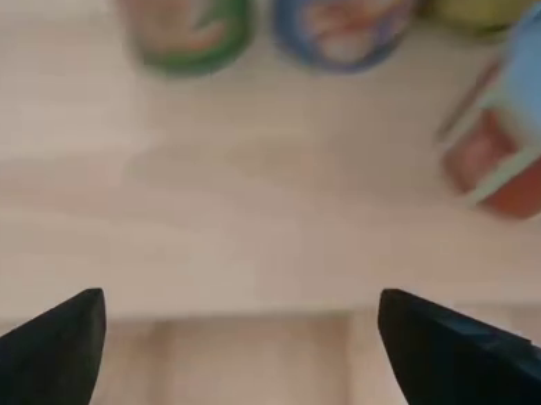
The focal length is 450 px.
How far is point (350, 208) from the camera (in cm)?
19.3
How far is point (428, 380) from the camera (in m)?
0.087
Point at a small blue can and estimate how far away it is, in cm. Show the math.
Location: (343, 15)
Edge pixels: (276, 24), (407, 24)
Size in the image = 407 - 276 = 131 px
Actual size ≈ 5.6 cm
Depth = focal length × actual size / size in the image = 450 × 5.6 / 131 = 19.2 cm
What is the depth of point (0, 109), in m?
0.231
